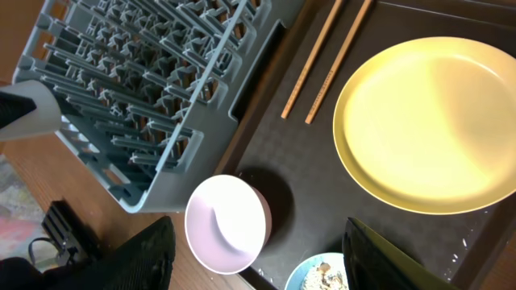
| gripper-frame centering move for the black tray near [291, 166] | right by 4.5 centimeters, down by 9.8 centimeters |
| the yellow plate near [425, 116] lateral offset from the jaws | right by 18.1 centimeters |
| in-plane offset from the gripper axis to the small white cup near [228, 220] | left by 3.9 centimeters, down by 18.0 centimeters |
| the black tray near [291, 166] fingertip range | 25.3 centimeters |
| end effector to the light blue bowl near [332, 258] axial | 13.3 centimeters |
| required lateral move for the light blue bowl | right |
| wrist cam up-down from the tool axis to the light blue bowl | down by 15.8 centimeters |
